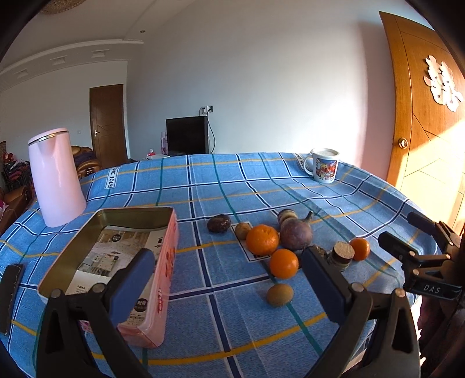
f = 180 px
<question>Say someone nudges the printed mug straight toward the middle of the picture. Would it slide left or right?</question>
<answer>Left</answer>
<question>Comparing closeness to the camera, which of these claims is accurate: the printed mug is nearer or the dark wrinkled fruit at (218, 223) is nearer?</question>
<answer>The dark wrinkled fruit is nearer</answer>
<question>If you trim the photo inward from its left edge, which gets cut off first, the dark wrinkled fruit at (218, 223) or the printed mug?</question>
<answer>The dark wrinkled fruit</answer>
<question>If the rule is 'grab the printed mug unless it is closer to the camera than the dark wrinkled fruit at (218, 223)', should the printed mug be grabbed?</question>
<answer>Yes</answer>
